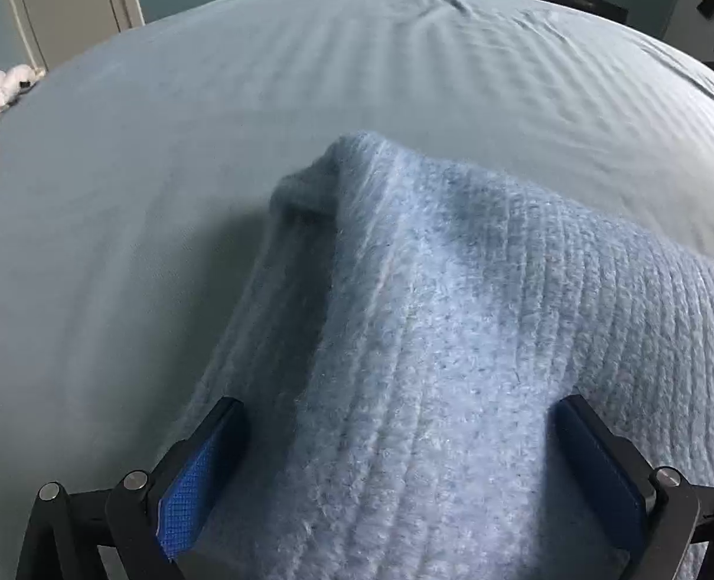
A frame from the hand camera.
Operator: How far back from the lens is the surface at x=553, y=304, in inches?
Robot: around 4.5 in
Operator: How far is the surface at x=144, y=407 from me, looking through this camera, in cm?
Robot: around 13.3 cm
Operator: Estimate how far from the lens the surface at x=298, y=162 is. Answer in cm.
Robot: around 20.3 cm
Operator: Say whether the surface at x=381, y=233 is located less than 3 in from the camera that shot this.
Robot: no
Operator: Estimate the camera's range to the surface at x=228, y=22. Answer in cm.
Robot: around 37.9 cm
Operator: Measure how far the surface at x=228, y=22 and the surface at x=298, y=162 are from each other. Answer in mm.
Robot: around 374 mm
